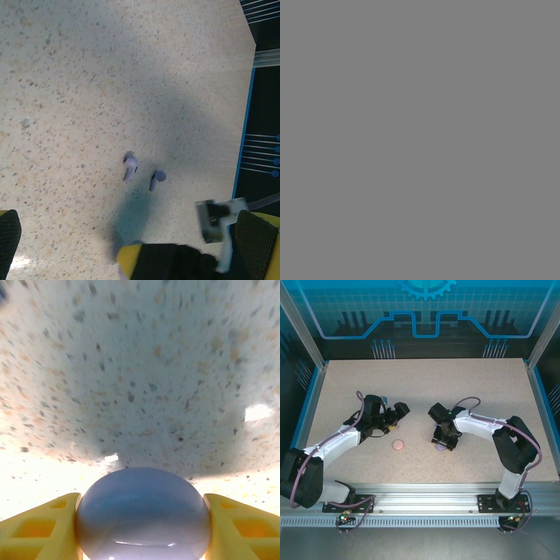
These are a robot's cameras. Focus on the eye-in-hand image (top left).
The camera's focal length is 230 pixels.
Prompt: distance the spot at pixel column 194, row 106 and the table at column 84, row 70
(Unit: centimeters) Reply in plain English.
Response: They're about 25.3 centimetres apart.

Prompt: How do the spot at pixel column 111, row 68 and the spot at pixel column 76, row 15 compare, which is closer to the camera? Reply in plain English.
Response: It looks like the spot at pixel column 76, row 15 is nearer.

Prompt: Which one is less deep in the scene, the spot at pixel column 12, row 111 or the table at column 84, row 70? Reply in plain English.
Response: It's the spot at pixel column 12, row 111.

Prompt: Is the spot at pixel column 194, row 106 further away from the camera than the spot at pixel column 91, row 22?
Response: Yes

